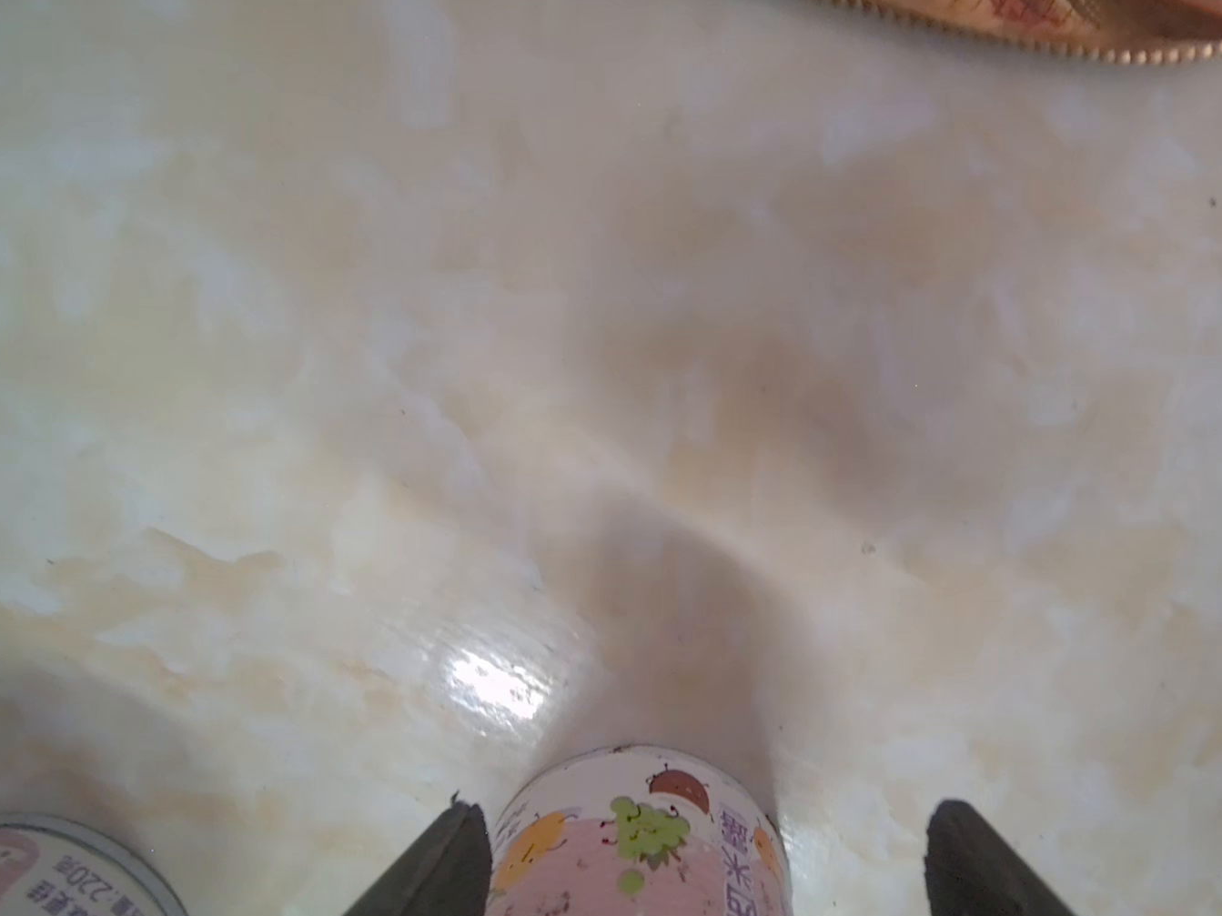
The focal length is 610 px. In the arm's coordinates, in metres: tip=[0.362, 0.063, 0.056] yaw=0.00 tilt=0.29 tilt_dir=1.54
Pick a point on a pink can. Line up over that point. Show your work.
Pink can: pixel (641, 885)
Going straight down, the gripper lands at: (693, 694)
Offset right in the picture ≈ -0.009 m
Offset up in the picture ≈ -0.012 m
Picture right, in the arm's axes = (cos(yaw), sin(yaw)) = (cos(0.00), sin(0.00)) = (1.000, 0.000)
Picture up, in the arm's axes = (-sin(yaw), cos(yaw)) = (0.000, 1.000)
Move = offset right × picture right + offset up × picture up = -0.009 × (1.000, 0.000) + (-0.012) × (0.000, 1.000) = (-0.009, -0.012) m
New position = tip + move = (0.362, 0.063) + (-0.009, -0.012) = (0.353, 0.051) m
Length of the move = √((-0.009)² + (-0.012)²) = 0.015 m
Lined up to begin with (within 0.02 m)? 0.015 < 0.02, so yes
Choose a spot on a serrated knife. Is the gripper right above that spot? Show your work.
Serrated knife: pixel (1048, 15)
Going straight down, the gripper lands at: (693, 694)
Offset right in the picture ≈ 0.068 m
Offset up in the picture ≈ 0.129 m
Picture right, in the arm's axes = (cos(yaw), sin(yaw)) = (cos(0.00), sin(0.00)) = (1.000, 0.000)
Picture up, in the arm's axes = (-sin(yaw), cos(yaw)) = (0.000, 1.000)
Move = offset right × picture right + offset up × picture up = 0.068 × (1.000, 0.000) + 0.129 × (0.000, 1.000) = (0.068, 0.129) m
New position = tip + move = (0.362, 0.063) + (0.068, 0.129) = (0.430, 0.192) m
Length of the move = √(0.068² + 0.129²) = 0.146 m
Lined up (within 0.02 m)? 0.146 ≥ 0.02, so no
